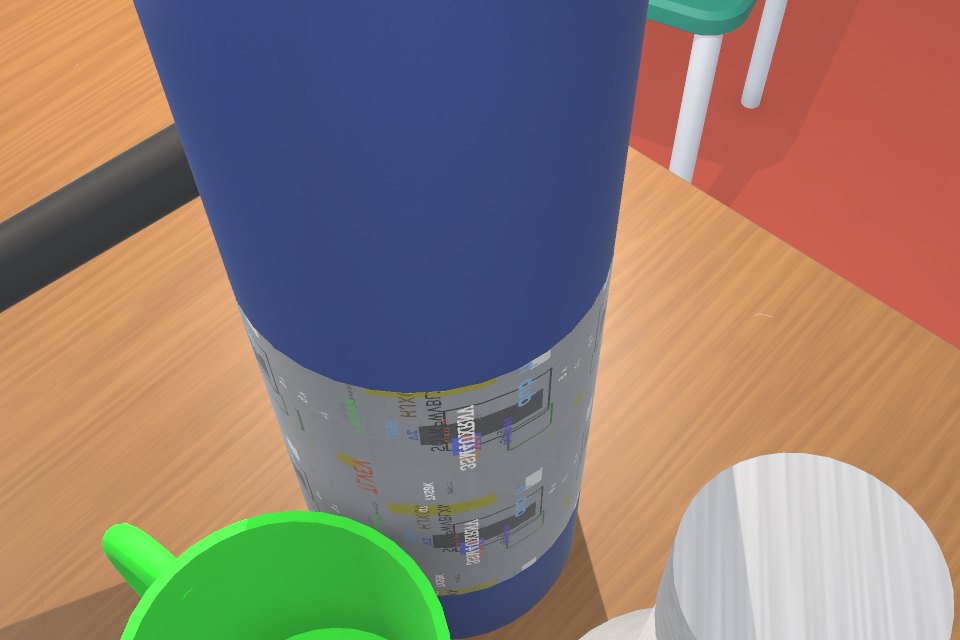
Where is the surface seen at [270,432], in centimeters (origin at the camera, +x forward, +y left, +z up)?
(39.1, 7.6, -4.1)

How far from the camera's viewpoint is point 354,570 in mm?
301

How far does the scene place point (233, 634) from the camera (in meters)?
0.318

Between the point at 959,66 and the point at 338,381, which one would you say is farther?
the point at 959,66

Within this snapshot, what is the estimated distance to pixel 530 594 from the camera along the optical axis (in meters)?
0.340

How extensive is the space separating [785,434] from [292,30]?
0.933 feet

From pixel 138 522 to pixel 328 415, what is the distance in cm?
16.7

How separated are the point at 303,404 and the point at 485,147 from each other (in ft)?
0.317

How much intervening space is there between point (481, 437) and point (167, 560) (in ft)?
0.332

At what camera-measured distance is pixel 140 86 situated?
495 millimetres

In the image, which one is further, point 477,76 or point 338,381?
point 338,381

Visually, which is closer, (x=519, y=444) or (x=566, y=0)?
(x=566, y=0)

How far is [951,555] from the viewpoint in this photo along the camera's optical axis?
361 millimetres

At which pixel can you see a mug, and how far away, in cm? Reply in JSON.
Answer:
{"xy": [277, 583], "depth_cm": 30.9}

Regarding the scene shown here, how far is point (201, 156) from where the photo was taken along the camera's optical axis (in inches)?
7.26

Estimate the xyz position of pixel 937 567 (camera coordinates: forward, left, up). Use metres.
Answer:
(0.118, -0.050, -0.027)

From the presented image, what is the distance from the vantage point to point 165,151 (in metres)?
0.311

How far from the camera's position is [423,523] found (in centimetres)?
27.2
